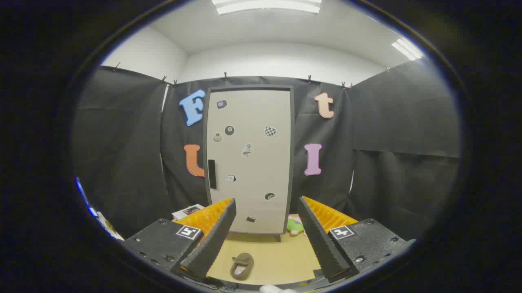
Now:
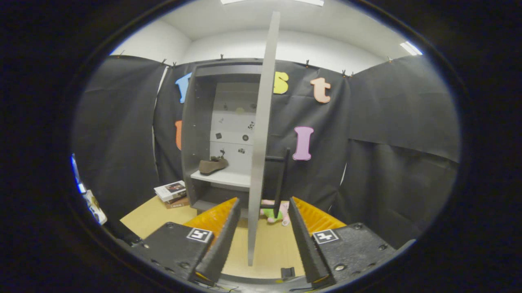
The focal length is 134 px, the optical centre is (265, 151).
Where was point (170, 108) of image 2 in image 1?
[177, 131]
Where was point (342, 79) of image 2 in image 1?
[342, 91]
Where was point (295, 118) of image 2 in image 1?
[303, 136]
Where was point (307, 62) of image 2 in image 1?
[309, 77]
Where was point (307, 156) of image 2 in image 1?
[318, 171]
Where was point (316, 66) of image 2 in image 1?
[318, 80]
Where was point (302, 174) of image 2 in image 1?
[314, 186]
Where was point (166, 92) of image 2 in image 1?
[171, 114]
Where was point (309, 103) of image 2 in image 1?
[315, 120]
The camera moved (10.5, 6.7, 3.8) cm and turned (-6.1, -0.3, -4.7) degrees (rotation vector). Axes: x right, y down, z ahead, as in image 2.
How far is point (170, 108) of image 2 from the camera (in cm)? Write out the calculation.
In image 1: (177, 131)
Lens distortion: too large to triangulate
Depth ≈ 96.0 cm
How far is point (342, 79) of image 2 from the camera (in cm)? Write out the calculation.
In image 1: (342, 91)
Lens distortion: too large to triangulate
Depth ≈ 95.8 cm
